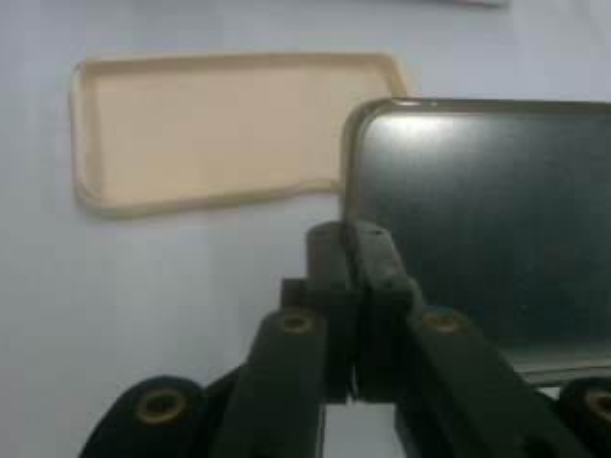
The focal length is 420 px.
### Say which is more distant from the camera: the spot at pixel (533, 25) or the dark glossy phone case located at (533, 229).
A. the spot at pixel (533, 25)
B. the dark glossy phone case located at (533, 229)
A

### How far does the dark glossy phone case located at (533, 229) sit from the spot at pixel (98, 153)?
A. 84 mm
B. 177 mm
B

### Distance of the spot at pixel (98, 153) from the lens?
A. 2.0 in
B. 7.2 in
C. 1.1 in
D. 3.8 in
B

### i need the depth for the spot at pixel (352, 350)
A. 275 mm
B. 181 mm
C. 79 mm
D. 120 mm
C

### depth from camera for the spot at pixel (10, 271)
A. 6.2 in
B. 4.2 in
A

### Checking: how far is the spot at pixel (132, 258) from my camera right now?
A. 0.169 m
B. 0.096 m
A

